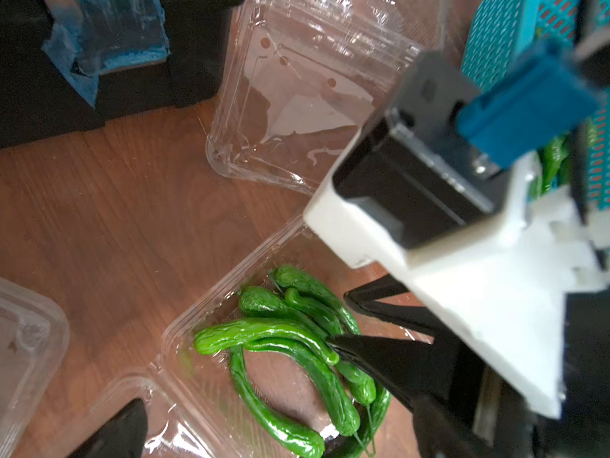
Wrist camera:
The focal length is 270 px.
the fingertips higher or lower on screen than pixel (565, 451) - Higher.
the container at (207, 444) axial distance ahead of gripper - 4.7cm.
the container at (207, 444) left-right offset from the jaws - Left 5.4cm.
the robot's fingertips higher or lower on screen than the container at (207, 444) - Higher.
